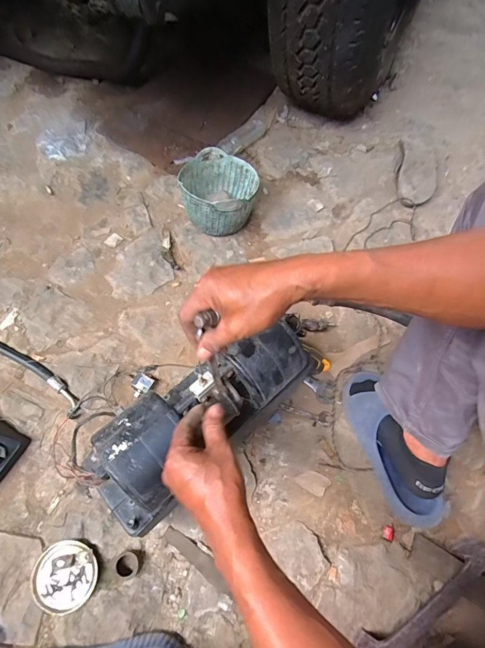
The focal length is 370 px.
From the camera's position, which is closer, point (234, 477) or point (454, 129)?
point (234, 477)

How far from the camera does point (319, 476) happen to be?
72.7cm

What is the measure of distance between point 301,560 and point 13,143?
4.201 feet

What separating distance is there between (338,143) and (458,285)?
3.056 feet

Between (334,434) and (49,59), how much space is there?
1416mm

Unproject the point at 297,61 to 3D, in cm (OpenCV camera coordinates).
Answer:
(12.4, -59.1, 83.9)

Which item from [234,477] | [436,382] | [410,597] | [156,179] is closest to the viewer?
[234,477]

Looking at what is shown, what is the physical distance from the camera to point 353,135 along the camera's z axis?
111.4cm

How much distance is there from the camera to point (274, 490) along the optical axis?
2.360 feet

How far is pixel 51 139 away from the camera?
1076 mm

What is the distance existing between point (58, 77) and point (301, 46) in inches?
32.37

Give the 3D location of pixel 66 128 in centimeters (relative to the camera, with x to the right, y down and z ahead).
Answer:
(-51.8, -57.4, 109.2)

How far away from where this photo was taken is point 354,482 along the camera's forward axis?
2.360 ft

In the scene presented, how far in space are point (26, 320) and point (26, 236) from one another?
0.244 meters

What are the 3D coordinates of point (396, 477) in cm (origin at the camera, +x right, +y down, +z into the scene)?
(26.7, 26.6, 64.4)

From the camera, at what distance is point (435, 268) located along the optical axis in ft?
1.063

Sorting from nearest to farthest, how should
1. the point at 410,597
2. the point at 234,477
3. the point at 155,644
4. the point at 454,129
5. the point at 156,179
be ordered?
the point at 234,477
the point at 155,644
the point at 410,597
the point at 156,179
the point at 454,129

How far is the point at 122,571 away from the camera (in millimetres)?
642

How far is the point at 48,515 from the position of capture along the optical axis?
68.4cm

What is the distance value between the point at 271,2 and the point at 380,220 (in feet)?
1.780

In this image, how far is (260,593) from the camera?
29.4 cm

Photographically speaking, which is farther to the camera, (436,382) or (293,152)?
(293,152)
